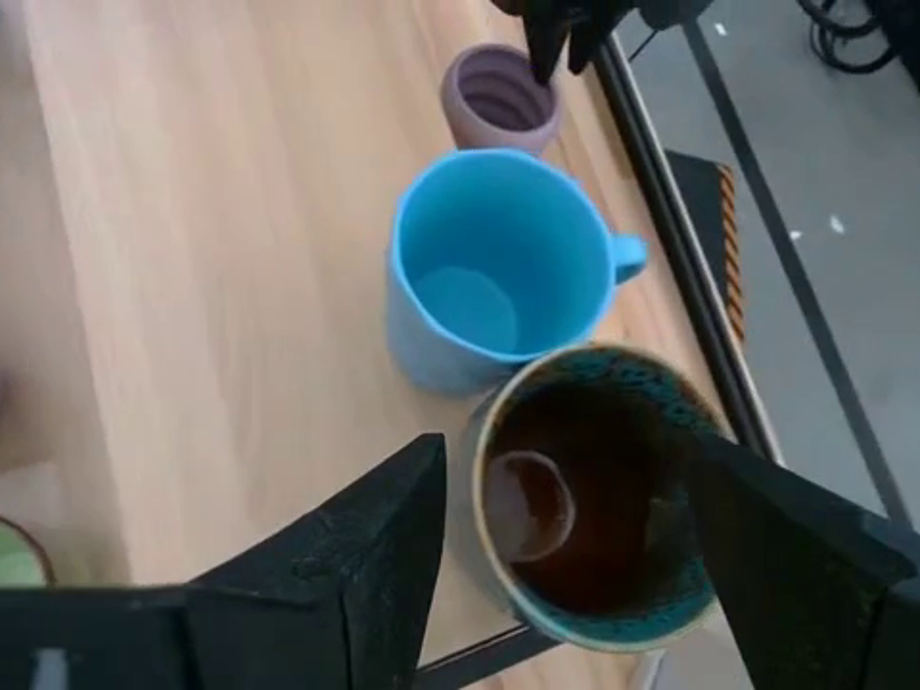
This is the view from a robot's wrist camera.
Q: If the camera were focused on the ribbed lavender mug at pixel column 508, row 106, would switching to the blue mug at pixel column 508, row 259 mean focusing nearer? Return JSON.
A: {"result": "yes"}
Q: A list sorted from nearest to farthest from the camera puts the blue mug at pixel column 508, row 259 before the ribbed lavender mug at pixel column 508, row 106. Is that order wrong or correct? Return JSON.
A: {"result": "correct"}
